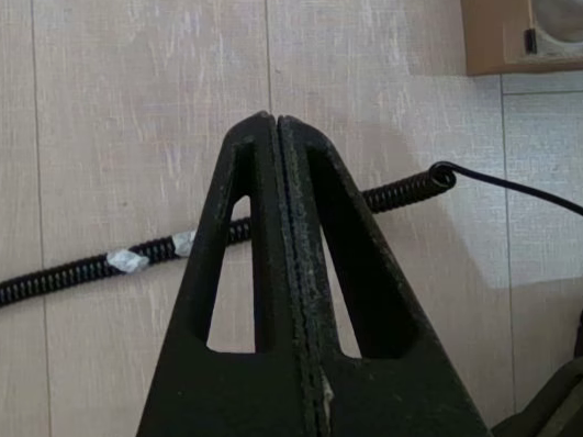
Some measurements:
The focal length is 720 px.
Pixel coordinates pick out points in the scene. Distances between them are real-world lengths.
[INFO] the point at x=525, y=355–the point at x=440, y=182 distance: 21 cm
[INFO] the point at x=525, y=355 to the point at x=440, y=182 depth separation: 11 cm
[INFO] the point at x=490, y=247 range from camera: 67 cm
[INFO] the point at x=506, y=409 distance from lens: 68 cm
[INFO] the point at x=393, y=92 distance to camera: 66 cm
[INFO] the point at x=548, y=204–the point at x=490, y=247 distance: 7 cm
